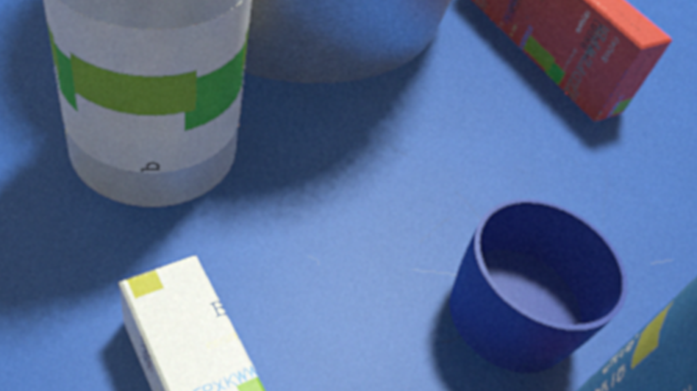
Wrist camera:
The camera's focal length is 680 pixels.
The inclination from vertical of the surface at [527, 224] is 3 degrees.
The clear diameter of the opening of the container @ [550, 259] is 37mm.
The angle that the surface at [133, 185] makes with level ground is 90 degrees.
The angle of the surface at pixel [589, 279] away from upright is 4 degrees.
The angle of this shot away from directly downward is 41 degrees.
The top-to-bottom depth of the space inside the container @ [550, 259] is 21mm.
